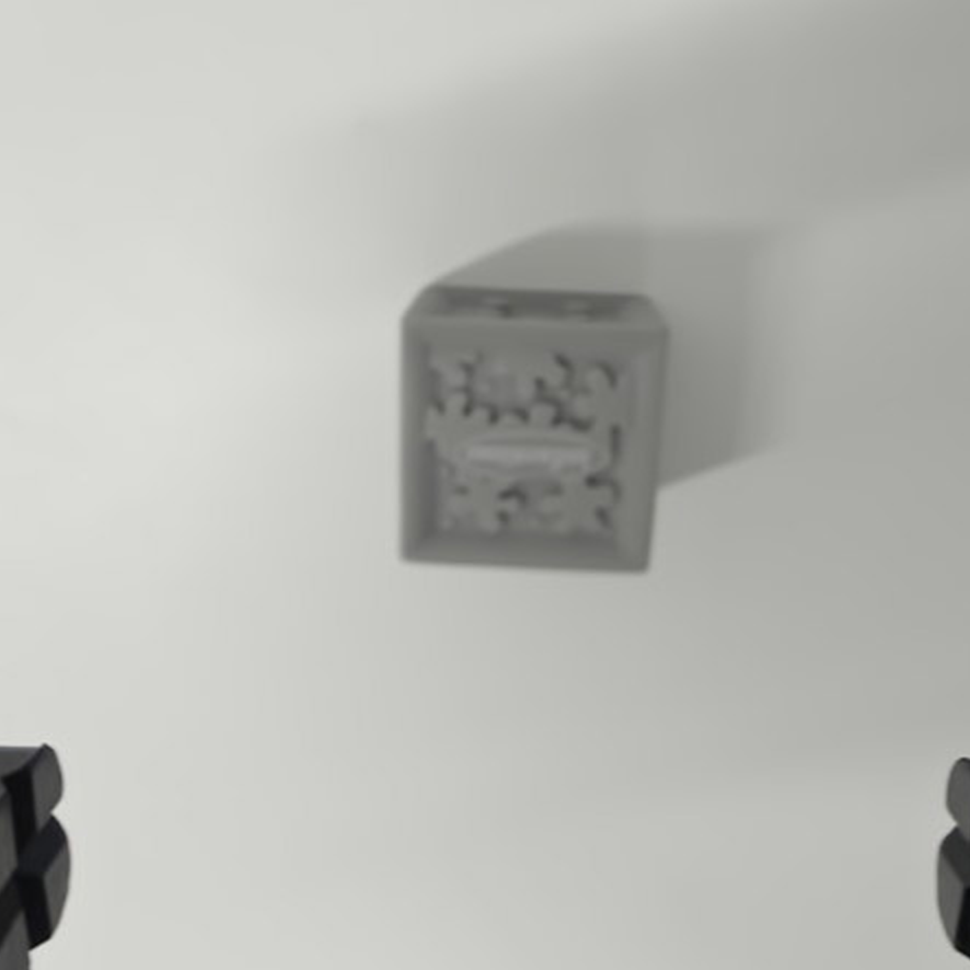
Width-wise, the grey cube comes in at 5.3 cm.
